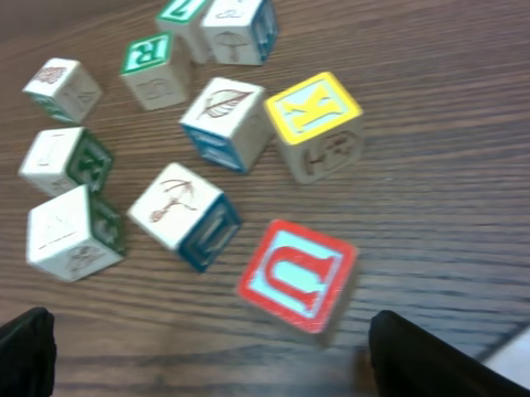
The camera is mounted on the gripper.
Q: Reading the picture like a line of English text, which of the red block at (296,282) or the pale block at (75,244) would you reach last?
A: the red block
Q: In a photo editor, should I drag the red block at (296,282) left or right to bring it horizontally closer to the blue block at (215,229)?
A: left
Q: If the blue block at (215,229) tows the pale block at (75,244) behind it, which way is the pair heading in the image, right or left?
A: right
